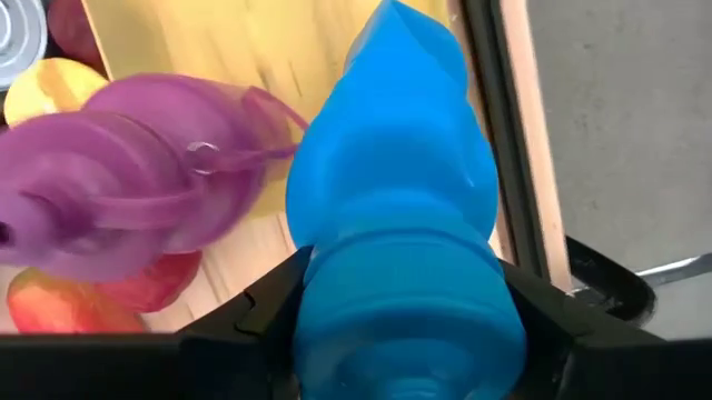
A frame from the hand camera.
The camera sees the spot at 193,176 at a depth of 4.5 in.
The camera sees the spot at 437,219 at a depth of 3.1 in.
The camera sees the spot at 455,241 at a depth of 2.9 in.
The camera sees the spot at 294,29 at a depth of 10.0 in.
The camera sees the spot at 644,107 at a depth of 45.2 in.
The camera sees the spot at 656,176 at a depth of 47.1 in.
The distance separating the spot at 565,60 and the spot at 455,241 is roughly 51.0 in.
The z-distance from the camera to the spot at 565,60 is 43.8 in.
